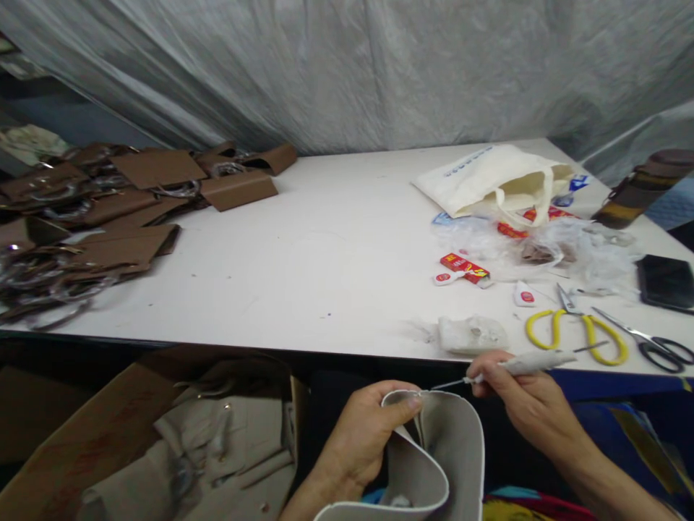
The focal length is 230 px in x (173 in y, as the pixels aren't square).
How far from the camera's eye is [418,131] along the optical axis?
1.056m

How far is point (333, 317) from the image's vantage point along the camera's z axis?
463 millimetres

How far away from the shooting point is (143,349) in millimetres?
722

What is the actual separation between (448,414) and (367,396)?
103 millimetres

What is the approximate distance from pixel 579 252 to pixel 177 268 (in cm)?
97.2

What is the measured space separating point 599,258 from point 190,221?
3.867 feet

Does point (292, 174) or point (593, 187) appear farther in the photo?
point (292, 174)

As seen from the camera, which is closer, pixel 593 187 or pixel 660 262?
pixel 660 262

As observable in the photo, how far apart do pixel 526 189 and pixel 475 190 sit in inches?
8.31

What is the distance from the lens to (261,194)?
95.1 cm

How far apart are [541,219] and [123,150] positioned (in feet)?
5.199

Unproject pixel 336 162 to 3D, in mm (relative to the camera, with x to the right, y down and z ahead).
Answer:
(-38, -643, 1162)

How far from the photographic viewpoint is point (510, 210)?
582 millimetres

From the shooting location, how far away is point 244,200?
3.057 ft

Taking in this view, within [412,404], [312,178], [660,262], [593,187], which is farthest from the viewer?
[312,178]

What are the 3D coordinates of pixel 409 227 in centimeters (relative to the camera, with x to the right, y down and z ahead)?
(18.3, -12.5, 63.6)

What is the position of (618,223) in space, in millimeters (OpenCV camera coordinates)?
(668, -123, 468)

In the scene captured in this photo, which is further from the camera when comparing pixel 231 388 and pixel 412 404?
pixel 231 388

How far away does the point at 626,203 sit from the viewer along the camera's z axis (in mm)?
429

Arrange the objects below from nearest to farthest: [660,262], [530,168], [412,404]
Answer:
[412,404] → [660,262] → [530,168]

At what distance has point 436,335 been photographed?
35.7 cm

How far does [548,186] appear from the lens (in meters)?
0.506

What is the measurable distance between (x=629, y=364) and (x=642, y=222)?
0.477 m
